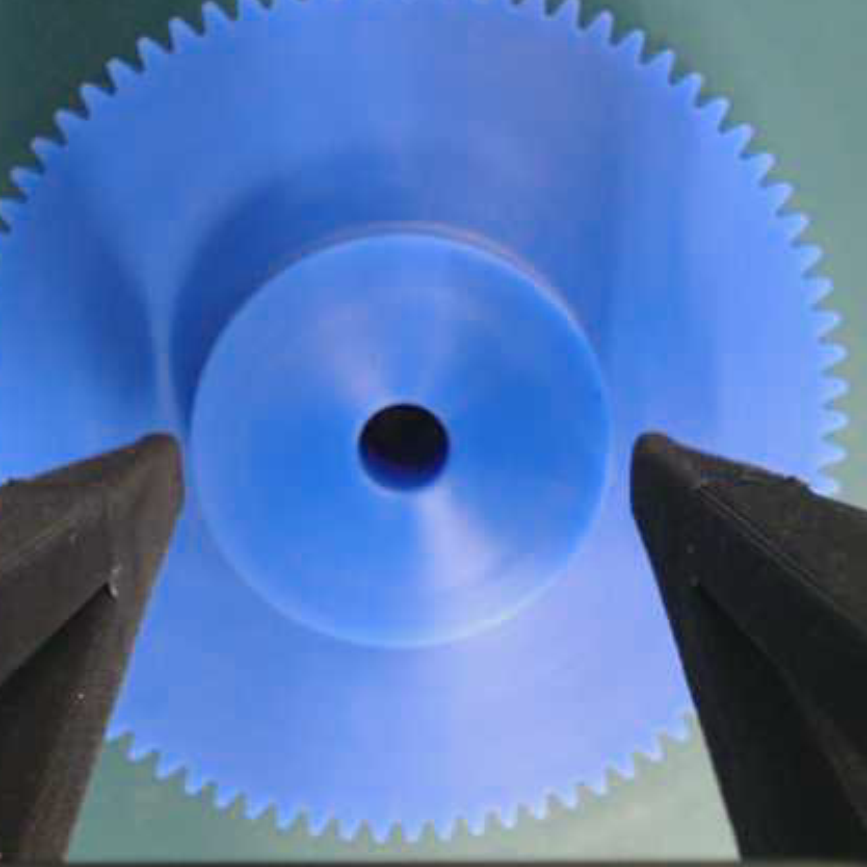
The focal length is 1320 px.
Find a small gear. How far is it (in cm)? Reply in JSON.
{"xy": [393, 410], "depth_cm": 16.3}
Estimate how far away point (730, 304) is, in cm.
16.2
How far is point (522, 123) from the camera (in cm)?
15.6
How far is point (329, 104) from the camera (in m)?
0.154
